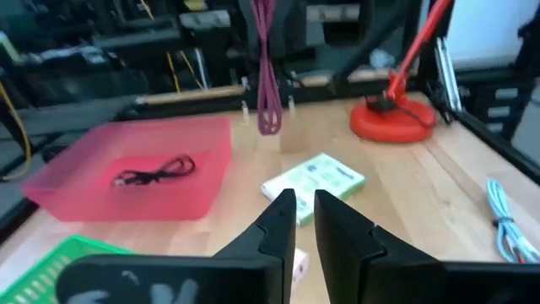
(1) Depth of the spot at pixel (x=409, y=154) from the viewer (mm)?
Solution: 433 mm.
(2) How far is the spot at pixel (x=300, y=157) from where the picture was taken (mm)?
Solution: 458 mm or so.
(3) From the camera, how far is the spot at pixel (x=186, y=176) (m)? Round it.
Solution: Close to 0.44 m.
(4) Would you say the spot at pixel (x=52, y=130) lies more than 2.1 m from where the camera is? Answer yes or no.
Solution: Yes.
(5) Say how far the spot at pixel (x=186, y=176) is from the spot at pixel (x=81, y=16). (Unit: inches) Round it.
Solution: About 133 in, straight-line.
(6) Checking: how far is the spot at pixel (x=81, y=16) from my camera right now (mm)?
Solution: Close to 2828 mm.
